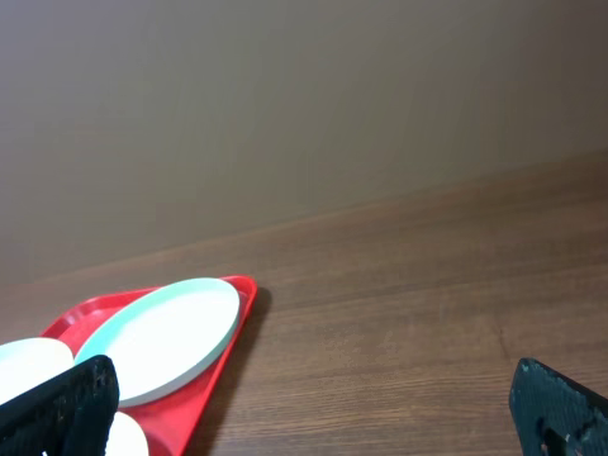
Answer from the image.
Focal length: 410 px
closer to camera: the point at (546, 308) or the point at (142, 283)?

point at (546, 308)

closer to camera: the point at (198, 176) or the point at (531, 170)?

point at (531, 170)

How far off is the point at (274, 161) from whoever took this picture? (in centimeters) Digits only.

60.3

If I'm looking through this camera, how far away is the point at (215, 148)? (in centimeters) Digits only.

60.6

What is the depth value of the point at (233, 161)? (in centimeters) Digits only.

61.1

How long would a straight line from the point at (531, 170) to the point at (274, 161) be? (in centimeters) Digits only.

35.7

